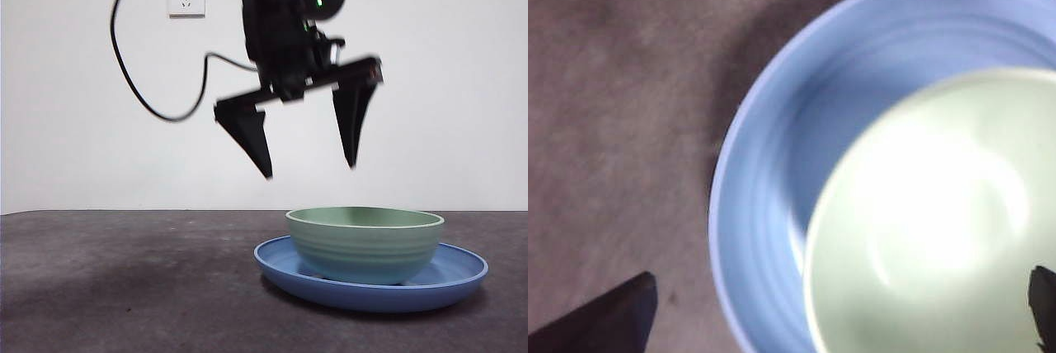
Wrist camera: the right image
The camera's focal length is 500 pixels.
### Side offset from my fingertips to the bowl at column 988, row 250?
right: 6.2 cm

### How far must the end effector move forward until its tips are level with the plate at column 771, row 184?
about 8.4 cm

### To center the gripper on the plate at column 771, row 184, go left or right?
left

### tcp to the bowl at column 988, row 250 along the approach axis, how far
about 9.0 cm

